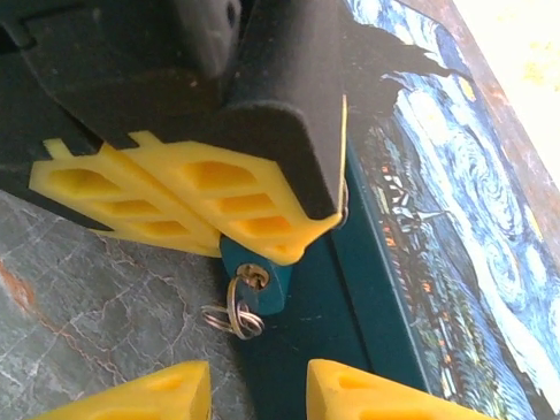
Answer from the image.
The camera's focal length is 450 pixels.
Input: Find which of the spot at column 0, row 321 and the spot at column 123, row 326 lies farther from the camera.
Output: the spot at column 123, row 326
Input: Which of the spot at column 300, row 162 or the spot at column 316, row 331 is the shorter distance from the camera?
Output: the spot at column 300, row 162
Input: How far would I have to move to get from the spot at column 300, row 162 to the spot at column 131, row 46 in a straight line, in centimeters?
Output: 2.6 cm
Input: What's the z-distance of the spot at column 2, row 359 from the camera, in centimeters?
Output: 12.5 cm
